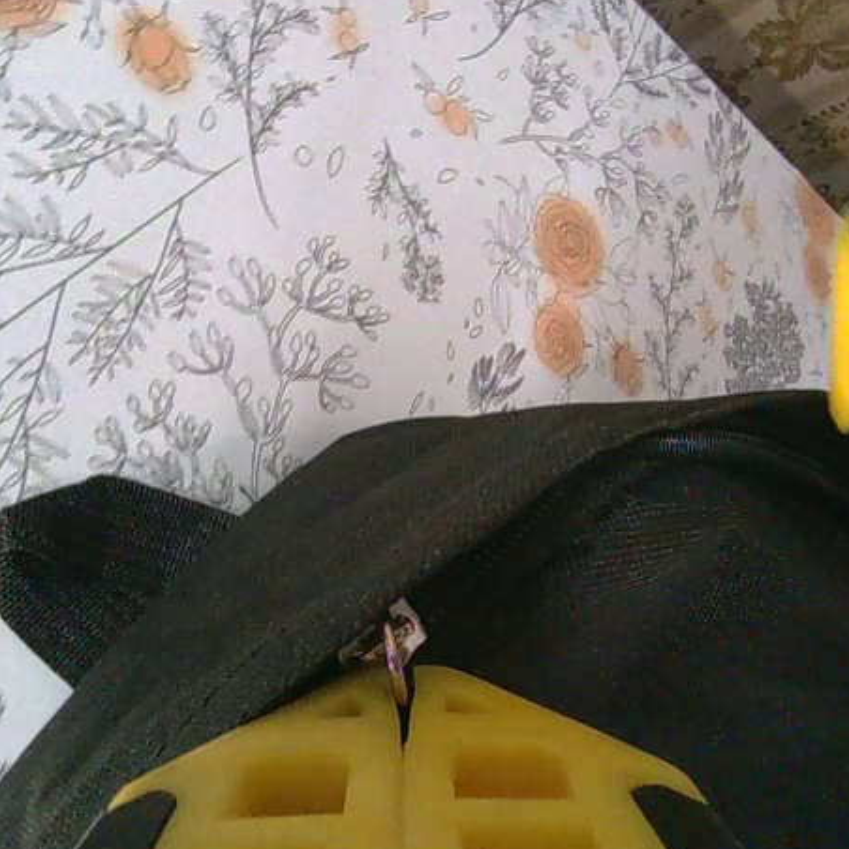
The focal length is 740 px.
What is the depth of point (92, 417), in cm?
17.7
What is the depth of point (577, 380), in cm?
27.9
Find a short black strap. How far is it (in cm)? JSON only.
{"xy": [96, 549], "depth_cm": 16.5}
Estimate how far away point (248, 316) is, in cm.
20.5
